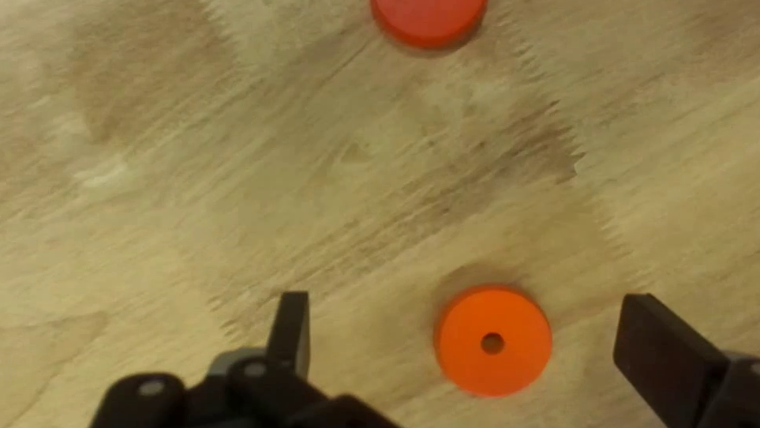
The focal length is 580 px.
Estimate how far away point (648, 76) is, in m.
0.181
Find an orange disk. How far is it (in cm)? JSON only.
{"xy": [494, 333], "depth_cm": 18.2}
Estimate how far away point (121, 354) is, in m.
0.203
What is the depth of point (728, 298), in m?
0.187
